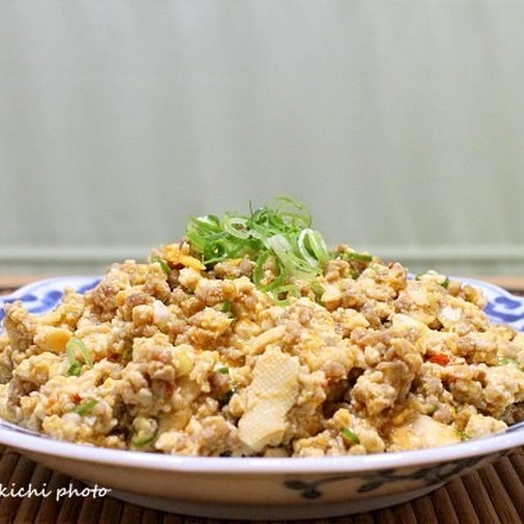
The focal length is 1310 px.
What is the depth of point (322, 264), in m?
0.482
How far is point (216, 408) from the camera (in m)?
0.406
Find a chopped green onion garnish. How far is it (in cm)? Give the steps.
Location: (263, 241)
Edge pixels: (186, 232), (327, 250)
Span in pixels = √((327 − 186)² + (250 − 232)²) = 142 px
Real span ≈ 5.2 cm
Distance from the camera = focal length × real span / span in pixels = 1310 × 5.2 / 142 = 48.0 cm
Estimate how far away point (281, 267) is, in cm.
46.5
